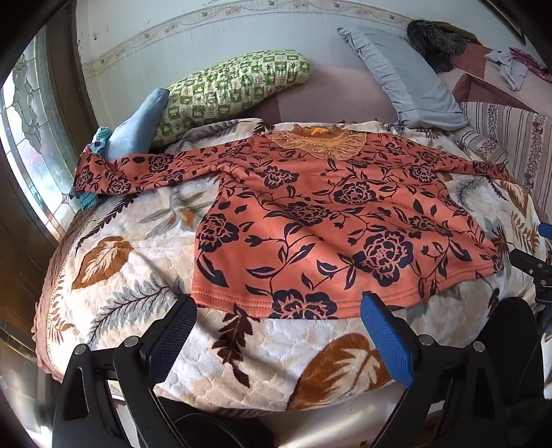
- camera range to the surface at (339, 203): 16 inches
- the surface at (288, 308) range from camera: 10 inches
- camera depth of the surface at (224, 257): 12 inches
